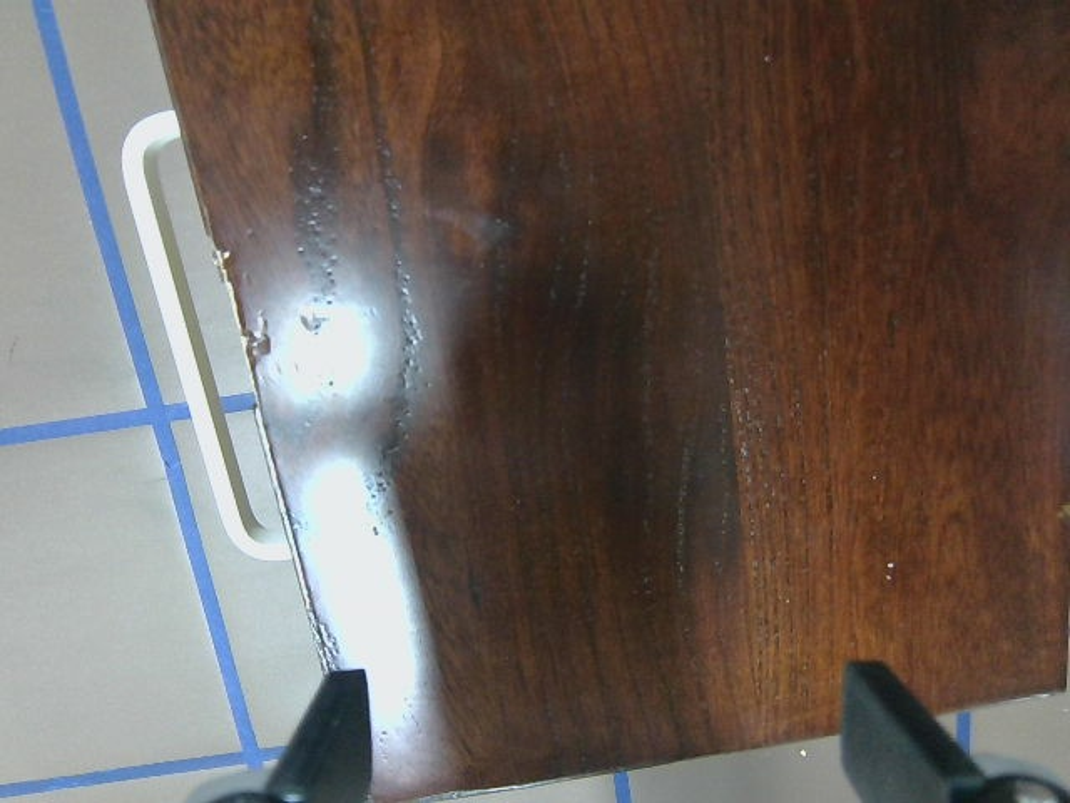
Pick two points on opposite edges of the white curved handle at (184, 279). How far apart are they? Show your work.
Physical size ≈ 16.3 cm
Endpoints: (142, 120), (257, 557)
Apparent size = √((257 - 142)² + (557 - 120)²) = 452 px
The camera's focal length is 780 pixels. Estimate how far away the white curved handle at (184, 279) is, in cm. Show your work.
Distance = focal length · physical size / apparent size = 780 · 16.3 / 452 = 28.1 cm
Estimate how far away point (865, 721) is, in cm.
13.5
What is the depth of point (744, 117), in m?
0.225
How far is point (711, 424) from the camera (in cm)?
24.9
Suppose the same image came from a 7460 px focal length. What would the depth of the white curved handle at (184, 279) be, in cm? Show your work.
Distance = focal length · physical size / apparent size = 7460 · 16.3 / 452 = 269.0 cm
